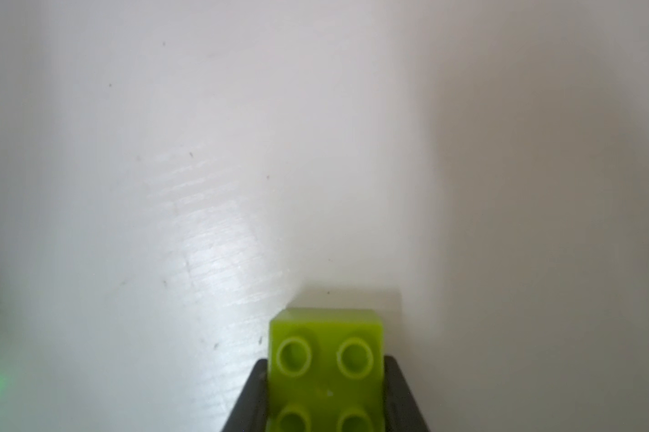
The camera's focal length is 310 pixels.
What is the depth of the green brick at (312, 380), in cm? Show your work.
True span ≈ 3.1 cm
Edges: (268, 379), (382, 384)
Apparent span = √((382 - 268)² + (384 - 379)²) = 114 px
Distance = focal length × true span / apparent span = 310 × 3.1 / 114 = 8.4 cm
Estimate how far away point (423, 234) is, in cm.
10.2
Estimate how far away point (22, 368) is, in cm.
10.6
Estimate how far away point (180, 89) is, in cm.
11.6
